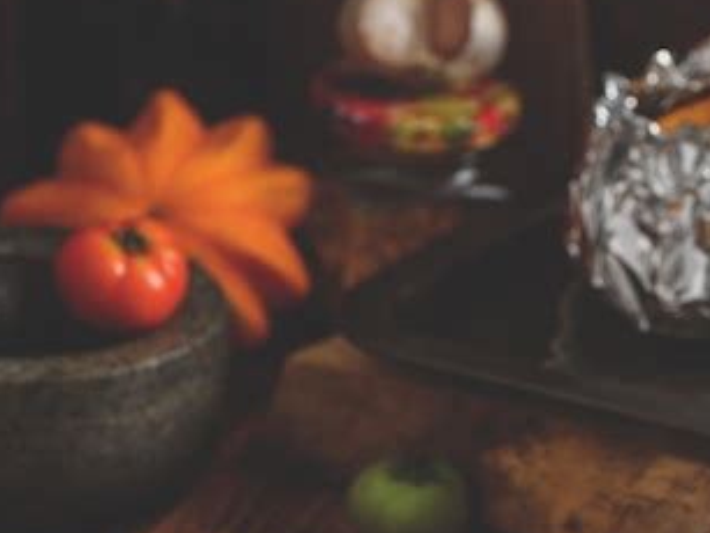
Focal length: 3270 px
The red tomato seen at (121, 276) and the green fruit seen at (409, 506) sit about 13 cm from each other.
Relative to the camera, the red tomato sits at a depth of 117 cm.
The depth of the green fruit is 115 cm.
